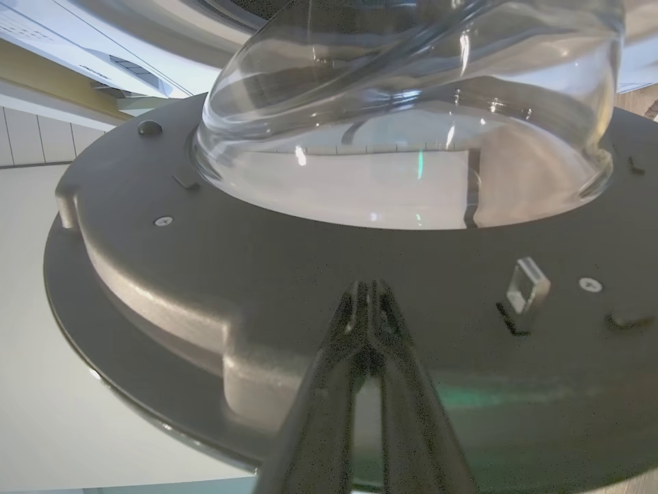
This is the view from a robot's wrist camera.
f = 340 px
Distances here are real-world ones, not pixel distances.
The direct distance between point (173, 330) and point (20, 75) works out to 38.1 cm.
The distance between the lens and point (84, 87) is 40.8 cm.
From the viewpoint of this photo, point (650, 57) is 31.8 cm away.
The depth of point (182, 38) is 30.9 cm.
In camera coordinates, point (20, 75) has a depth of 33.9 cm.
